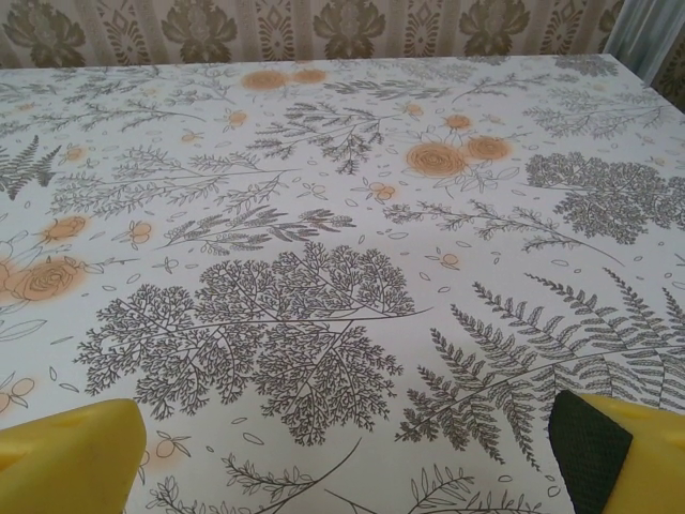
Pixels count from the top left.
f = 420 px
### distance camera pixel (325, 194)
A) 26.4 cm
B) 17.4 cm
A

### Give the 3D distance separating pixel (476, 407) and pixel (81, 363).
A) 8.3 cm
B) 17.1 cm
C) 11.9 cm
B

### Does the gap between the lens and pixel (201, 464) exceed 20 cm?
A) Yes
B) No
B

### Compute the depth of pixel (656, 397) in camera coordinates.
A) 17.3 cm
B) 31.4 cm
A

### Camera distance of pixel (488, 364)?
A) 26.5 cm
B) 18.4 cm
B

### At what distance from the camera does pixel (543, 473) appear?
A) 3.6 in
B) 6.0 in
B

